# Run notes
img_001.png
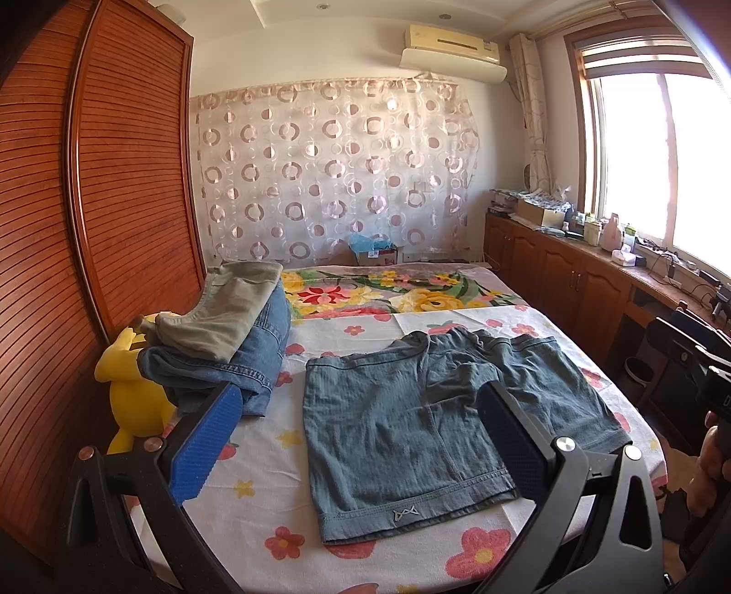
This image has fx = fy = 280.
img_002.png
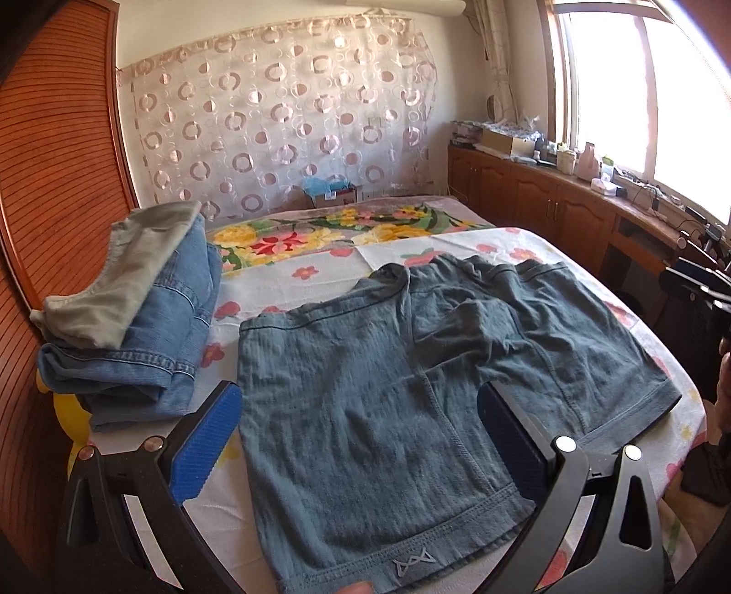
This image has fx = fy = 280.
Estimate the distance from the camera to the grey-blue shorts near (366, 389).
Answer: Approximately 0.22m.
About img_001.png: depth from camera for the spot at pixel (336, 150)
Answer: It's 1.84m away.
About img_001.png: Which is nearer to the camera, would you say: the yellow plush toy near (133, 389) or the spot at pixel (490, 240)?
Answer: The yellow plush toy near (133, 389), I think.
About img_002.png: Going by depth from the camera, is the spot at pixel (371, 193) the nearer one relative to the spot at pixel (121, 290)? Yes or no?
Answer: no
